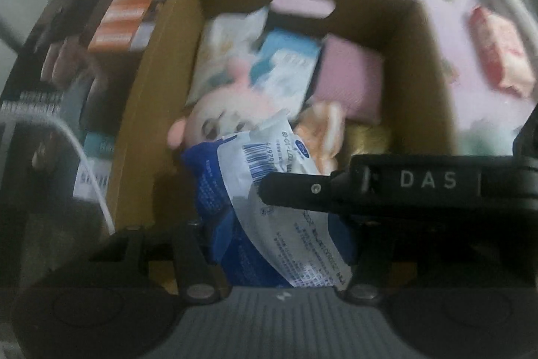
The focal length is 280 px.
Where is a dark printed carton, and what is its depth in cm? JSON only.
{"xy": [76, 49], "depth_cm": 38.9}
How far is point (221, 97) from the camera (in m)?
0.252
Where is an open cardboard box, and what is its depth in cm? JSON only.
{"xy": [154, 86], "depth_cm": 22.6}
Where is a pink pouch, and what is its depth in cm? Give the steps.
Position in the image: (349, 79)
Opposite edges: (315, 69), (382, 89)
Apparent span = √((382 − 315)² + (89 − 69)²) = 70 px
Actual span ≈ 8.7 cm
Distance = focal length × actual span / apparent span = 280 × 8.7 / 70 = 34.8 cm
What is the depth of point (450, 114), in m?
0.227
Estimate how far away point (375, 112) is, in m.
0.321
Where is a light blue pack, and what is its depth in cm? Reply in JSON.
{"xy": [284, 68], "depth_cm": 32.4}
